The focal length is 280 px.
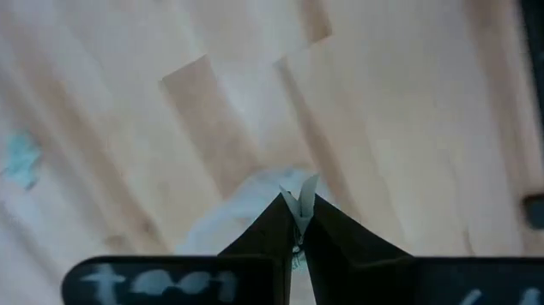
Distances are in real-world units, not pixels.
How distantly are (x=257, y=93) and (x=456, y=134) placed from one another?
136 millimetres

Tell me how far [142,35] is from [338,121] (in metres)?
0.16

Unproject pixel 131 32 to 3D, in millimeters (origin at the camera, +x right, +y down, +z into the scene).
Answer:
(-104, -90, 207)

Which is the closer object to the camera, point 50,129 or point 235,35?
point 235,35

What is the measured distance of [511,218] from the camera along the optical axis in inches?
7.53

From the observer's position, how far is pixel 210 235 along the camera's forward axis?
257 mm

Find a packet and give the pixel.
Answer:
[303,197]

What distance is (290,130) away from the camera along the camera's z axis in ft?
0.67

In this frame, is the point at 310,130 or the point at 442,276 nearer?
the point at 442,276

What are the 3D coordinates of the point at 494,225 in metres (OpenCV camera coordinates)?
(0.160, 0.053, 0.196)

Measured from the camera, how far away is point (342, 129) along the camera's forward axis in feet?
0.64

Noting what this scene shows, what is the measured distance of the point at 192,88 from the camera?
21.1 cm

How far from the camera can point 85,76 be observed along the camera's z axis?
230 mm

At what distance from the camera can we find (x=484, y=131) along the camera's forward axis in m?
0.17

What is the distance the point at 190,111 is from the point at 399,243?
0.640 feet

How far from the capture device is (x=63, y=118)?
251 millimetres

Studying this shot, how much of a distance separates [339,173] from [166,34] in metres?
0.16

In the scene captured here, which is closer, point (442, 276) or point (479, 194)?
point (442, 276)
